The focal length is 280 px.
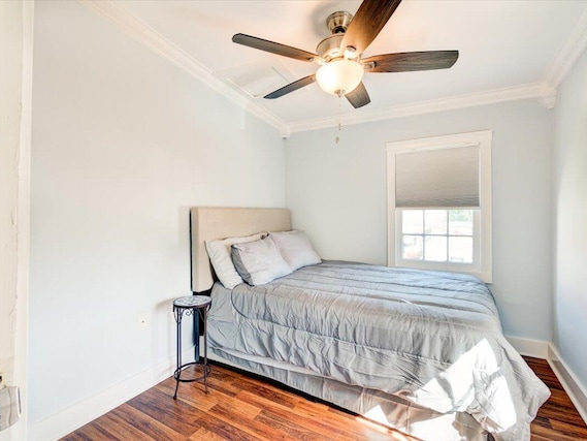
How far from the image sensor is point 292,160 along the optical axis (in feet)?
12.7

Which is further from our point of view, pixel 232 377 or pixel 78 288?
pixel 232 377

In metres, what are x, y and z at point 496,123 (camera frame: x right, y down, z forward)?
(2.03, -0.97, 2.83)

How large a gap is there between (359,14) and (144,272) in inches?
82.2

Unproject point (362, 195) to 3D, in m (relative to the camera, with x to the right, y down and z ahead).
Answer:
(0.84, -0.30, 3.44)

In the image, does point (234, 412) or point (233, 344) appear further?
point (233, 344)

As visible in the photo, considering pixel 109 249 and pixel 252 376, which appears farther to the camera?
pixel 252 376

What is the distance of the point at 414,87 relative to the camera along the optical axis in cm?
272

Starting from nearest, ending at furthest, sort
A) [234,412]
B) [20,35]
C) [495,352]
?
1. [20,35]
2. [495,352]
3. [234,412]

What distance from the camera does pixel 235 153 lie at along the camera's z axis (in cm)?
300

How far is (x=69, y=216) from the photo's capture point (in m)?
1.62

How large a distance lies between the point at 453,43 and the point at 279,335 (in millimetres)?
2481

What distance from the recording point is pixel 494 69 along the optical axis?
7.93 feet

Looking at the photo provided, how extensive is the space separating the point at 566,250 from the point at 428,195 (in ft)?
3.98

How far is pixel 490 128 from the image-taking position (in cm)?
285

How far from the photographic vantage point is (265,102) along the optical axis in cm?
314

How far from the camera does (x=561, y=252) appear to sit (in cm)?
232

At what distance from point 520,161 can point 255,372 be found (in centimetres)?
310

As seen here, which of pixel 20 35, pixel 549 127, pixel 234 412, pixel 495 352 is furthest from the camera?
pixel 549 127

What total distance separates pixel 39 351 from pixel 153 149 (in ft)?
4.64

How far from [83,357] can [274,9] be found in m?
2.43

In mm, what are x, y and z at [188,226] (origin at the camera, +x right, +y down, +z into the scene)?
(-907, 54, 2394)

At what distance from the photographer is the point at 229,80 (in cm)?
261
